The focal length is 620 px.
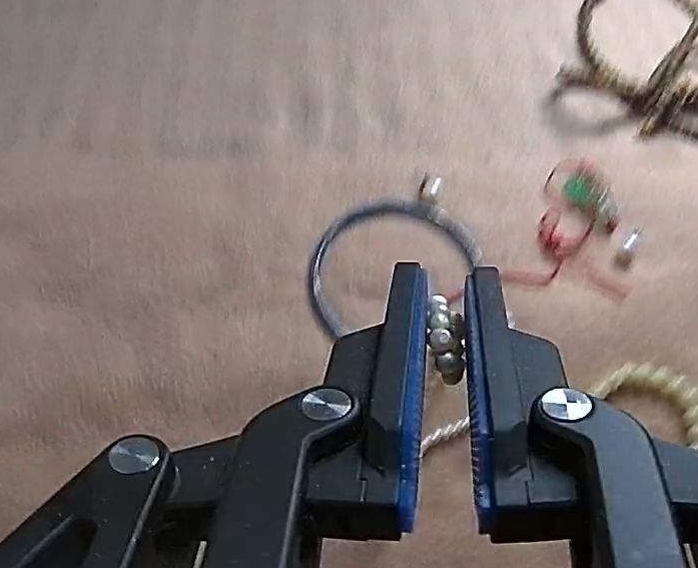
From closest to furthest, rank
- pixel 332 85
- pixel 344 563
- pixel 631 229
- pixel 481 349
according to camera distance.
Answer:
pixel 481 349 → pixel 344 563 → pixel 631 229 → pixel 332 85

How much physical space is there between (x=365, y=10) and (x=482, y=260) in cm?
16.2

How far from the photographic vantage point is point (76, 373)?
8.98 inches

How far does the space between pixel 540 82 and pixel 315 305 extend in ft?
0.552

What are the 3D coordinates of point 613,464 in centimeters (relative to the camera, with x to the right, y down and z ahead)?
(3.2, 2.4, 7.1)

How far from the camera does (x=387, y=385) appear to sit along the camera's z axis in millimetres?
92

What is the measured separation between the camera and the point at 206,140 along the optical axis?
276mm

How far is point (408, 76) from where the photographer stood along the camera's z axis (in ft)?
0.977

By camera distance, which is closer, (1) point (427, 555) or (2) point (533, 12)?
(1) point (427, 555)

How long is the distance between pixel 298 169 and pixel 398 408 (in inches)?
7.84

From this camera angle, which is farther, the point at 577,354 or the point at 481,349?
the point at 577,354

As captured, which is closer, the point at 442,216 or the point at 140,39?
the point at 442,216

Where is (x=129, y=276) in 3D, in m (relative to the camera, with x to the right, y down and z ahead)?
(-0.091, 0.001, 0.246)

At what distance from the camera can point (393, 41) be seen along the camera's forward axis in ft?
1.009

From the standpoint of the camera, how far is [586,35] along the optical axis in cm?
31.0

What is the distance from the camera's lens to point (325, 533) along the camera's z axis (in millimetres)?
78

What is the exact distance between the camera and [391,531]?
77mm

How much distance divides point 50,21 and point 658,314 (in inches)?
13.90

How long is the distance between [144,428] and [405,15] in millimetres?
250

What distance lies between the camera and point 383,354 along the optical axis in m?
0.099

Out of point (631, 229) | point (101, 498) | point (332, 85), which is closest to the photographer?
point (101, 498)

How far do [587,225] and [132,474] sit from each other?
0.774ft

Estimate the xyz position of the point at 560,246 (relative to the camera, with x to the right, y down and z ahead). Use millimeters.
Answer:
(91, -14, 257)
